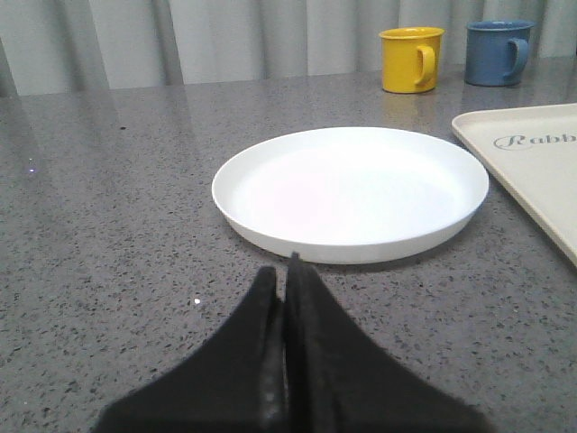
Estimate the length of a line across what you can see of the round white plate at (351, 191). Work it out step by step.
True size ≈ 17.0 cm
Opposite edges: (212, 195), (486, 195)
Apparent size = 486 − 212 = 274 px
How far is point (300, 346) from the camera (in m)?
0.087
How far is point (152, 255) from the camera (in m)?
0.273
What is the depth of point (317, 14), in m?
0.665
